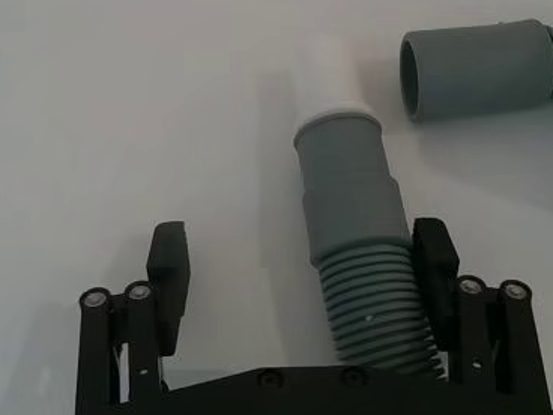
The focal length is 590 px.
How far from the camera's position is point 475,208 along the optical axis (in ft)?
0.622

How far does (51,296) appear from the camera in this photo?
7.49 inches

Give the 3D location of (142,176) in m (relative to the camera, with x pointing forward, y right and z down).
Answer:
(0.206, -0.047, -0.011)

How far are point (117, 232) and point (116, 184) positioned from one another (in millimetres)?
18

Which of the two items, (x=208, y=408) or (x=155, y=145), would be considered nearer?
(x=208, y=408)

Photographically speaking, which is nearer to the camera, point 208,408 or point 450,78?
point 208,408

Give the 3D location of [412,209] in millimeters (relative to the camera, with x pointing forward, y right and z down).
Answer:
(188, 43, 1)

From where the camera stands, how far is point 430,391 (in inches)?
4.29

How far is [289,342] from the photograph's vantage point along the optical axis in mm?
179

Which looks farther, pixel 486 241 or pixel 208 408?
pixel 486 241

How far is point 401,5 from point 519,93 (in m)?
0.065

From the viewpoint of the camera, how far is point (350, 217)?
6.09 inches

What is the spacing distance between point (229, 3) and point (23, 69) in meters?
0.084

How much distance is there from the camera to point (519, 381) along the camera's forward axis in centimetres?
12.4

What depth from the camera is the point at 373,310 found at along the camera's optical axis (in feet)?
0.501

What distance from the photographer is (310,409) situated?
106 mm

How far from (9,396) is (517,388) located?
0.141m

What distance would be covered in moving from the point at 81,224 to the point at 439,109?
0.125m

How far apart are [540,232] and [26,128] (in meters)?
0.182

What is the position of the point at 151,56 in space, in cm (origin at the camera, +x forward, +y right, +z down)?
(22.4, -4.8, -5.8)

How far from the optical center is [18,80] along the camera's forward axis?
8.82 inches
